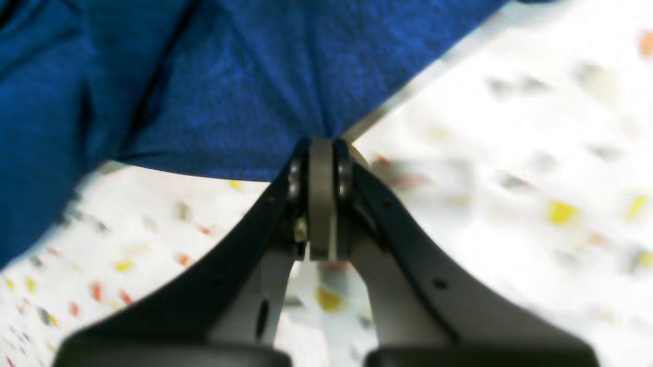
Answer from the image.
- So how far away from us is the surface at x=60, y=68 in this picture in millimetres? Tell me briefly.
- In camera coordinates, the surface at x=60, y=68 has a depth of 122 millimeters.
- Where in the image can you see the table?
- x=509, y=178
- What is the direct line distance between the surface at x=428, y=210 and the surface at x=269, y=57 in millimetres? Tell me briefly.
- A string stretched from the surface at x=428, y=210 to the surface at x=269, y=57 would measure 87 millimeters.
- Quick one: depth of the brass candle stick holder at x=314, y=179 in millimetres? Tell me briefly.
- I can't see the brass candle stick holder here.
